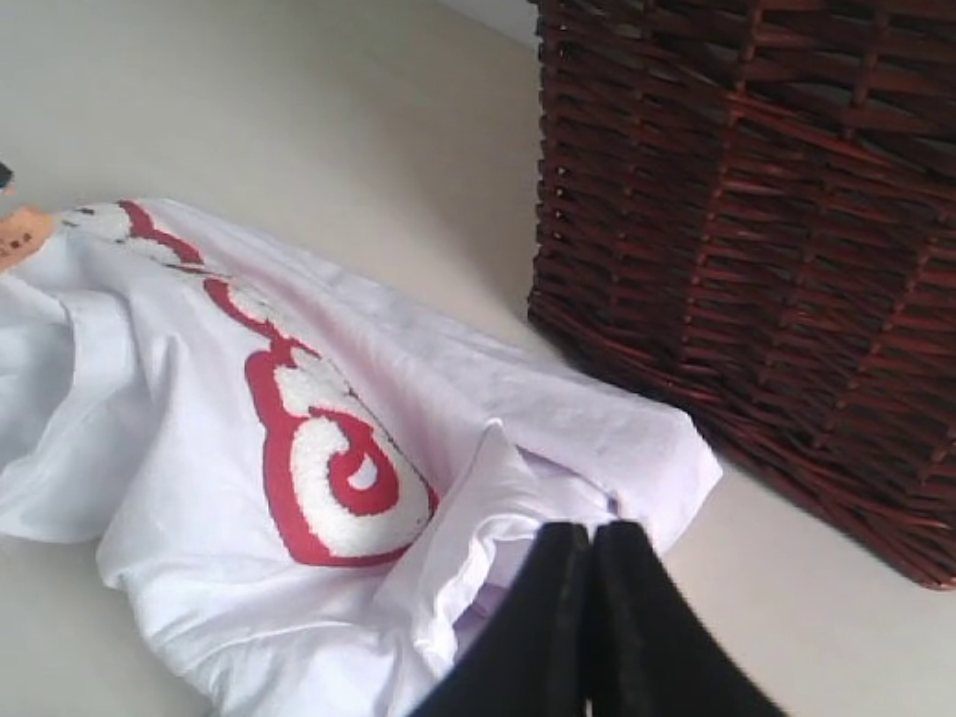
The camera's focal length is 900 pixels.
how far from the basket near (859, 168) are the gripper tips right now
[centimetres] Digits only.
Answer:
24.6
